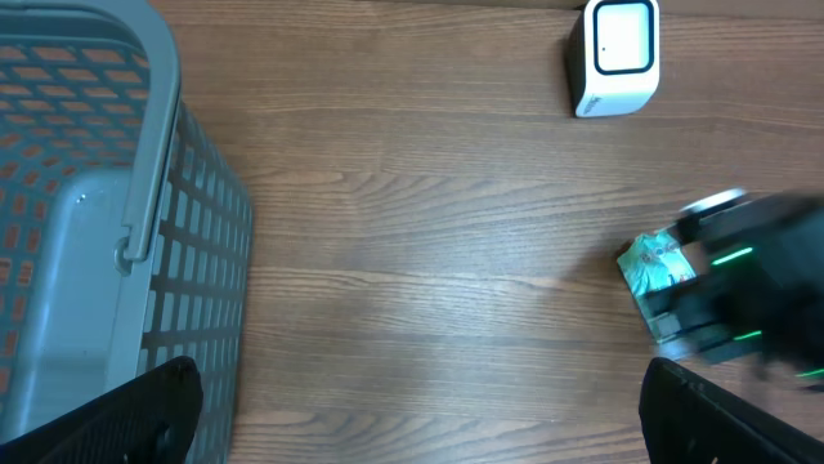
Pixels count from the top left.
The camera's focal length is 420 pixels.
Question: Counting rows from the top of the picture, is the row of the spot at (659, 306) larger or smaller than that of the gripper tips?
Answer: The row number is smaller for the spot at (659, 306).

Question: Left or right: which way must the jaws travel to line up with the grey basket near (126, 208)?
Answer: Going by the photo, left.

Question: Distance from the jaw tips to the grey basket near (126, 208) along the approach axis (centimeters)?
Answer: The grey basket near (126, 208): 13.4 cm.

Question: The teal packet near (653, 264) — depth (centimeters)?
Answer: The teal packet near (653, 264) sits about 37.2 cm away.

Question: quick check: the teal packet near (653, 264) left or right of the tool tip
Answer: Right, judging by the image.

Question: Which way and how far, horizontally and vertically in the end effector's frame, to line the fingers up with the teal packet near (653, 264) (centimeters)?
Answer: The in-plane displacement from the gripper axis to the teal packet near (653, 264) amounts to 21.3 cm to the right and 11.7 cm down.

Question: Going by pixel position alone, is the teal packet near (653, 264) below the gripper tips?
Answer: No.

